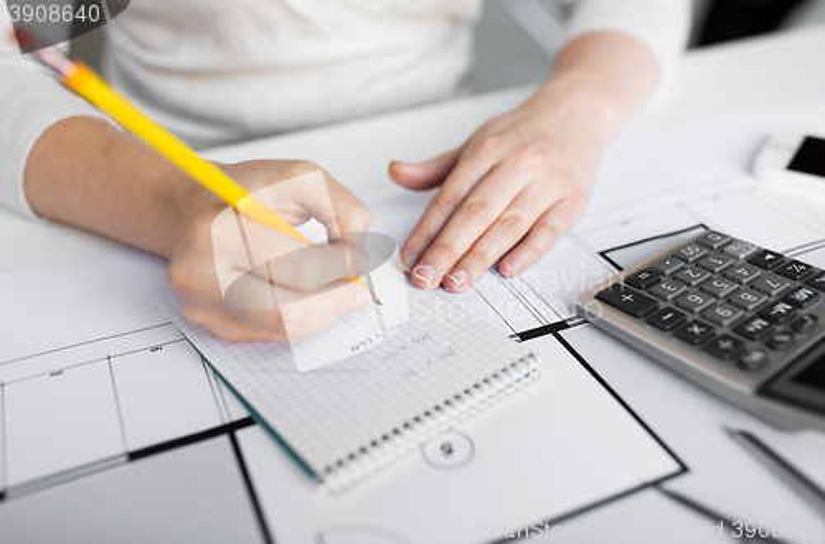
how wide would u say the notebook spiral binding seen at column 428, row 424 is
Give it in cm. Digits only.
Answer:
1.0
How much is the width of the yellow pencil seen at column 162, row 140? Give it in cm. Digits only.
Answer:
0.8
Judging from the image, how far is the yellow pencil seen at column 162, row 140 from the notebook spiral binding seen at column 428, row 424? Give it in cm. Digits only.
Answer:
15.1
